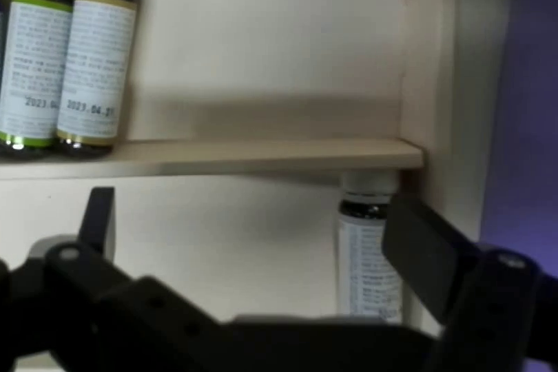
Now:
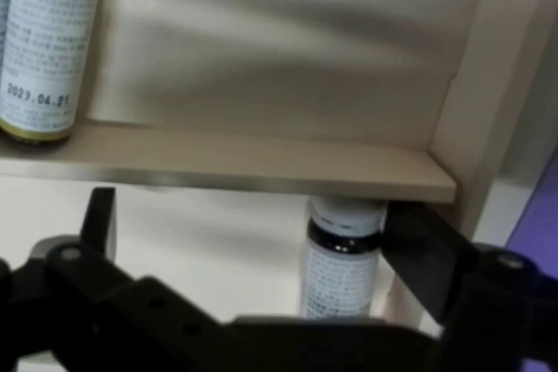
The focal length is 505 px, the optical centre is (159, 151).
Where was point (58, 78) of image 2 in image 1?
[106, 93]
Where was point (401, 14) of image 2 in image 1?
[356, 30]
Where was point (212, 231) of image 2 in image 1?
[236, 229]
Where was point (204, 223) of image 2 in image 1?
[228, 222]
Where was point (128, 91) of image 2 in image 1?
[157, 111]
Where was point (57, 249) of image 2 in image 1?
on the gripper
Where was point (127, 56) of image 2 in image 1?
[154, 83]
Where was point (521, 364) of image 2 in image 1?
on the gripper
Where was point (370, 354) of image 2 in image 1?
on the gripper
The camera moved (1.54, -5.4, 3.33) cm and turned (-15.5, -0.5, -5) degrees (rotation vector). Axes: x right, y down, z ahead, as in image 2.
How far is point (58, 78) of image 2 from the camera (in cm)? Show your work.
In image 1: (106, 93)
Lens distortion: small
With the camera's turn undone = (106, 93) rotated by (15.5, 0.5, 5) degrees = (119, -58)
Disparity in y = -58 − 78 = -136 px
Pixels from centre = -58 − 151 = -209 px
Depth = (focal length × move down − pixels from centre × move ahead) ÷ disparity = (505 × (-5.4) − (-209) × 3.33) ÷ (-136) = (-2727 − (-695.97)) ÷ (-136) = -2031.03 ÷ (-136) = 14.9 cm
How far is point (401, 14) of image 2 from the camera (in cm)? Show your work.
In image 1: (356, 30)
Lens distortion: small
With the camera's turn undone = (356, 30) rotated by (15.5, 0.5, 5) degrees = (400, -108)
Disparity in y = -108 − 14 = -122 px
Pixels from centre = -108 − 151 = -259 px
Depth = (focal length × move down − pixels from centre × move ahead) ÷ disparity = (505 × (-5.4) − (-259) × 3.33) ÷ (-122) = (-2727 − (-862.47)) ÷ (-122) = -1864.53 ÷ (-122) = 15.3 cm
